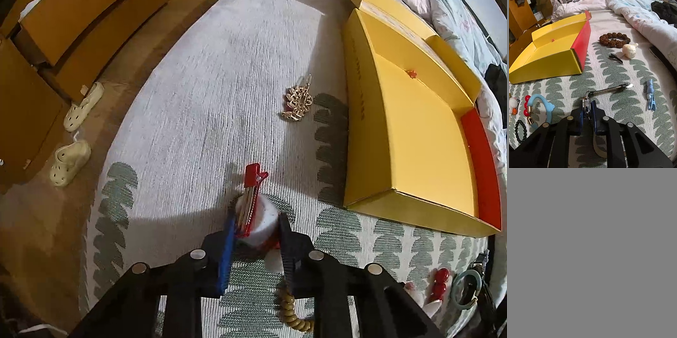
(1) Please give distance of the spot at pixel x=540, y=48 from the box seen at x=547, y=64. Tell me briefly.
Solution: Estimated: 12.0 in.
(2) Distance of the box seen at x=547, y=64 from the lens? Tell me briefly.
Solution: About 5.1 in from the camera.
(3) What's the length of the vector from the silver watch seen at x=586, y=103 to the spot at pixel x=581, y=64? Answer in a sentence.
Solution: I'd say 2.6 in.
